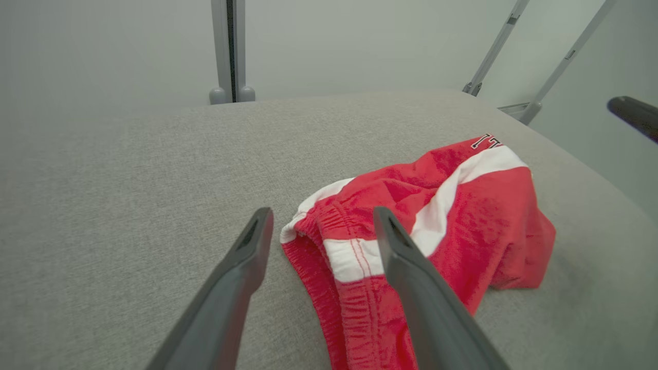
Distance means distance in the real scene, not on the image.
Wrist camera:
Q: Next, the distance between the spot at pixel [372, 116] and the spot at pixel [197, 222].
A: About 29.0cm, straight-line.
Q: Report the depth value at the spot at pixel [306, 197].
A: Its depth is about 23.4cm.
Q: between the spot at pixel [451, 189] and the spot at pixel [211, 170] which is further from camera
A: My answer is the spot at pixel [211, 170].
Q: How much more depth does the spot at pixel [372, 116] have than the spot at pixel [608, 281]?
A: I'd say 13.1cm.
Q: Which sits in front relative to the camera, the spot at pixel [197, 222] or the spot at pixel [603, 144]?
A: Going with the spot at pixel [197, 222].
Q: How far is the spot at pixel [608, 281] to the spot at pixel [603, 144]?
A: Looks like 95.6cm.
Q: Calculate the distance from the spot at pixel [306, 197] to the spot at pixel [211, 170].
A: roughly 9.3cm
